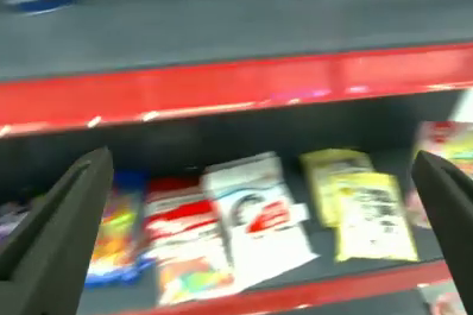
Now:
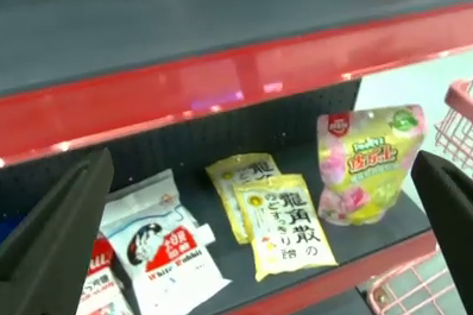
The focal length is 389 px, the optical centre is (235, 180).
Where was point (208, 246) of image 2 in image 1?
[301, 222]
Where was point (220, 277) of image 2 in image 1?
[309, 251]
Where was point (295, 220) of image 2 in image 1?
[381, 214]
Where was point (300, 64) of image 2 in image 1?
[438, 69]
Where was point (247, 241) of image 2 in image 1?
[335, 225]
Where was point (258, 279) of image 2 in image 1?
[341, 260]
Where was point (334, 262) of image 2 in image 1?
[415, 258]
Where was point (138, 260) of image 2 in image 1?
[239, 223]
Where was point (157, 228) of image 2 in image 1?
[258, 199]
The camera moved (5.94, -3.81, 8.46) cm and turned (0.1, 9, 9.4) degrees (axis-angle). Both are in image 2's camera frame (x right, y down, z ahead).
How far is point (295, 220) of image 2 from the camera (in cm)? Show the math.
Match in image 1: (381, 214)
Lens distortion: small
With the camera's turn undone = (381, 214) rotated by (-0.1, -9, -9.4) degrees = (318, 195)
Disparity in y = 195 - 220 = -25 px
Pixels from centre = 195 - 180 = 15 px
Depth = (focal length × move down - pixels from centre × move ahead) / disparity = (389 × (-3.81) - 15 × 8.46) / (-25) = (-1482.09 - 126.9) / (-25) = -1608.99 / (-25) = 64.4 cm
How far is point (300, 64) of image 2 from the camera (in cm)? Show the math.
Match in image 1: (438, 69)
Lens distortion: small
With the camera's turn undone = (438, 69) rotated by (-0.1, -9, -9.4) degrees = (347, 52)
Disparity in x = 347 - 300 = 47 px
Pixels from centre = 347 - 235 = 112 px
Depth = (focal length × move right - pixels from centre × move ahead) / disparity = (389 × 5.94 - 112 × 8.46) / 47 = (2310.66 - 947.52) / 47 = 1363.14 / 47 = 29.0 cm
